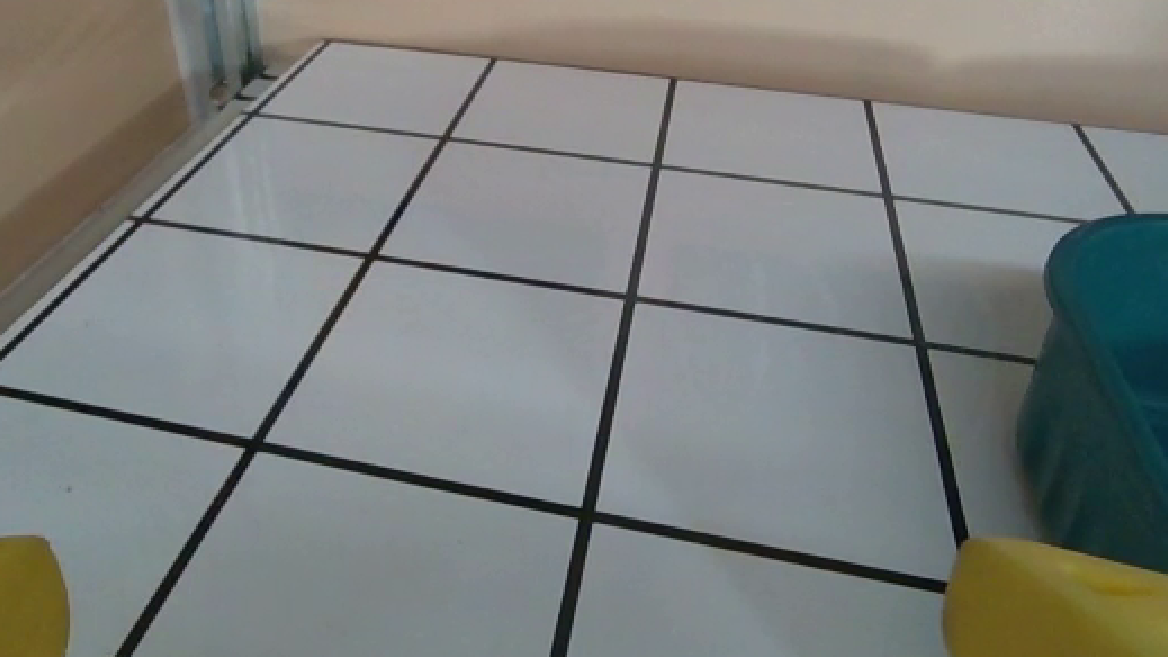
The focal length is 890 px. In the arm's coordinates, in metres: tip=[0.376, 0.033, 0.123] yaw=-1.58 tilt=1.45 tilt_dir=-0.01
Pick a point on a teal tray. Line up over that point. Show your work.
Teal tray: at (1115, 424)
Where the gripper would land: below the image
Error right in the image ~ 0.133 m
Error up in the image ~ 0.079 m
Image right, in the arm's axes = (cos(yaw), sin(yaw)) = (cos(-1.58), sin(-1.58)) = (-0.009, -1.000)
Image up, in the arm's axes = (-sin(yaw), cos(yaw)) = (1.000, -0.009)
Move = error right * image right + error up * image up = 0.133 * (-0.009, -1.000) + 0.079 * (1.000, -0.009) = (0.078, -0.134) m
New position = tip + move = (0.376, 0.033) + (0.078, -0.134) = (0.454, -0.101) m
Length of the move = sqrt(0.078**2 + (-0.134)**2) = 0.155 m
Lined up before moving (within 0.02 m)? 0.155 >= 0.02, so no
